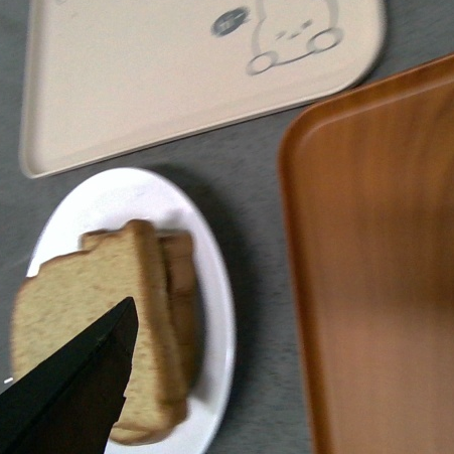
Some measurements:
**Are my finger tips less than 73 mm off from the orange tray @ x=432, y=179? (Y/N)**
N.

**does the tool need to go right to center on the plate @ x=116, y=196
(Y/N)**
N.

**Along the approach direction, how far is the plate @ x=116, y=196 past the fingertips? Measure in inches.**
7.5

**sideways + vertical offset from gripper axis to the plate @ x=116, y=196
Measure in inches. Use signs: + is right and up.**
-4.5, -2.6

